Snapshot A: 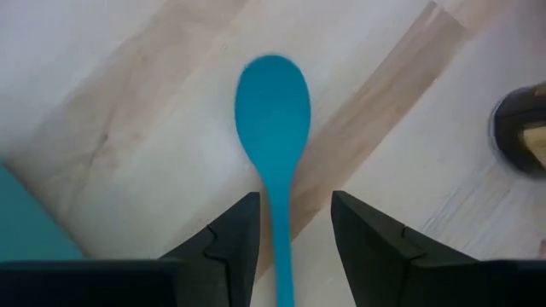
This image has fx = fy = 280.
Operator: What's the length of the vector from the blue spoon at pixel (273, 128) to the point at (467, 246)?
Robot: About 114 millimetres apart.
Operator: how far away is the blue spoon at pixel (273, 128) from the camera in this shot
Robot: Maybe 129 millimetres.
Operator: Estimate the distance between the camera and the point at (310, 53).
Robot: Somewhere near 143 millimetres.
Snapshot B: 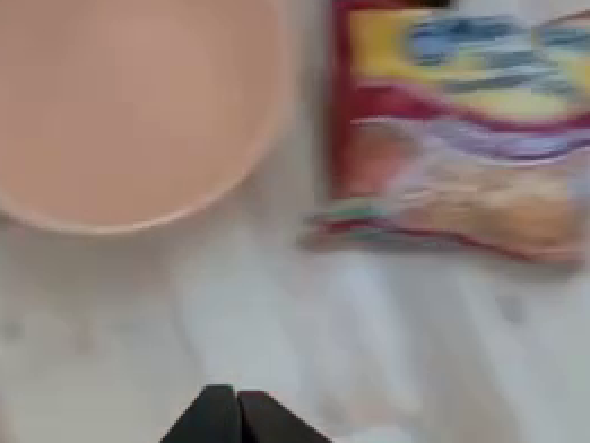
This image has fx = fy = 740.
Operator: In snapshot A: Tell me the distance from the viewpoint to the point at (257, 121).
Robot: Looks like 129 millimetres.
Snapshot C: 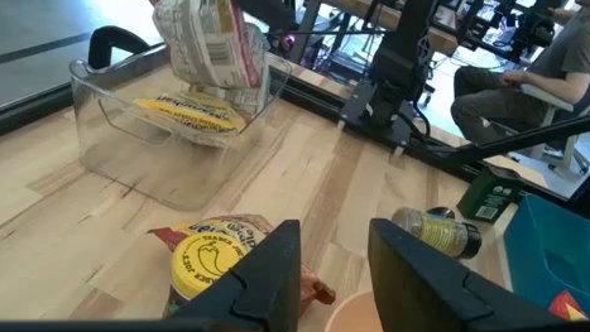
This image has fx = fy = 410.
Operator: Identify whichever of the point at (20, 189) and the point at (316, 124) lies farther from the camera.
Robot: The farther one is the point at (316, 124).
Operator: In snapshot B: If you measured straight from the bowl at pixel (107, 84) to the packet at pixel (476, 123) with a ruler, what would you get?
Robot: Approximately 168 millimetres.
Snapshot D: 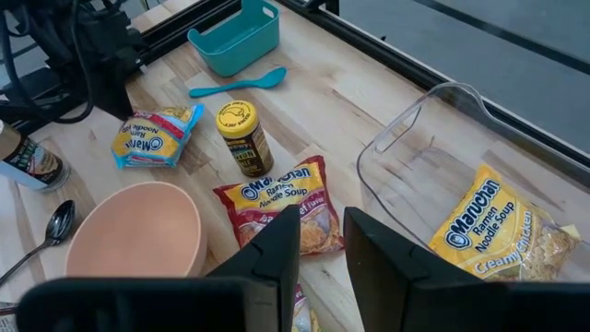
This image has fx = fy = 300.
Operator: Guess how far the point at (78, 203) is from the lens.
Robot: Roughly 442 millimetres.
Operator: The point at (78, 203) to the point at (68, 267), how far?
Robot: It's about 158 millimetres.
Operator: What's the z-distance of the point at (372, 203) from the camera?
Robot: About 382 millimetres from the camera.
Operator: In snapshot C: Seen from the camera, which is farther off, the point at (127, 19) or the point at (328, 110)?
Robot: The point at (127, 19) is farther.
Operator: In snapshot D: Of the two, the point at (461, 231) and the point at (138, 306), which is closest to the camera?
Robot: It's the point at (138, 306).
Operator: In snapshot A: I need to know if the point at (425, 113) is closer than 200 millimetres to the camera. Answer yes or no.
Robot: Yes.
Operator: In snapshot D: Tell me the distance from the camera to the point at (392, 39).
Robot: Depth: 1816 millimetres.
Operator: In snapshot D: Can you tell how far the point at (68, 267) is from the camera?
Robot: About 315 millimetres from the camera.
